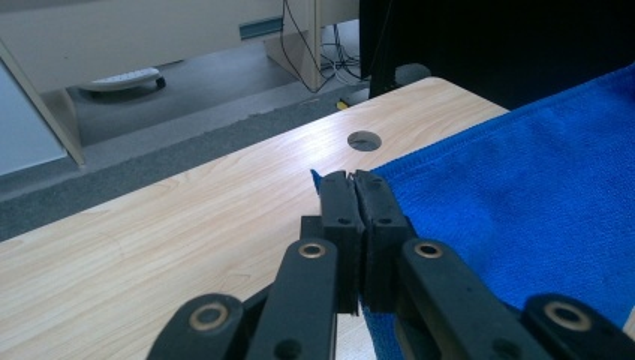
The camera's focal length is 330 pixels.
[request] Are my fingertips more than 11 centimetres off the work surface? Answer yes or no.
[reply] Yes.
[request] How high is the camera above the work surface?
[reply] Approx. 28.8 centimetres.
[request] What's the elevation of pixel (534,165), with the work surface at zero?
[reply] Approx. 16.7 centimetres.
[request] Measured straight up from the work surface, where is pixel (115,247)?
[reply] Approx. 0.0 centimetres.
